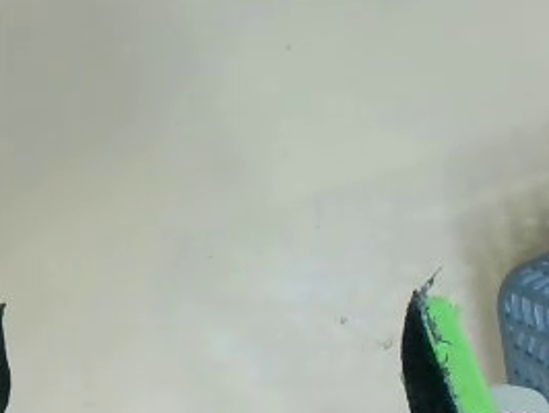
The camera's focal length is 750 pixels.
In the real scene, the spot at pixel <492, 397> and the spot at pixel <147, 376> are separated by 25.2 cm, point to point.
Of the spot at pixel <143, 178> and the spot at pixel <492, 397>, the one with the larger depth is the spot at pixel <143, 178>.
The camera depth at the spot at pixel <124, 265> is 32.7 cm.
The distance separating the spot at pixel <91, 162> and the spot at pixel <124, 265> is roughly 4.8 cm.
The camera depth at the spot at pixel <87, 184> is 31.9 cm.
The spot at pixel <147, 376> sits 33.7 cm from the camera.
The camera depth at the spot at pixel <207, 397> is 34.4 cm.
